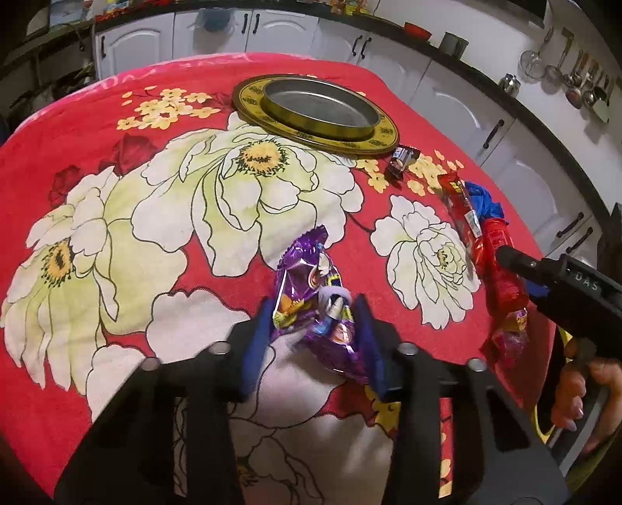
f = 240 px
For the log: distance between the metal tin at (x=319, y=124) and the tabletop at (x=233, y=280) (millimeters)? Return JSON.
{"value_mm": 159}
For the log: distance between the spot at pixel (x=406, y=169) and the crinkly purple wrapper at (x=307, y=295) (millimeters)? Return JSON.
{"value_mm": 187}
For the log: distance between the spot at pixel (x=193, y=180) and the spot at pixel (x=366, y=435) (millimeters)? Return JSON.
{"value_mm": 177}
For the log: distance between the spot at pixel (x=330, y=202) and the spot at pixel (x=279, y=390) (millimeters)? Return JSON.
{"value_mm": 120}
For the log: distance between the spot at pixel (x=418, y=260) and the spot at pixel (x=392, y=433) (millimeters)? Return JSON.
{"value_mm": 118}
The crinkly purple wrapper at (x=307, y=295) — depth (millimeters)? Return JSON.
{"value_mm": 108}
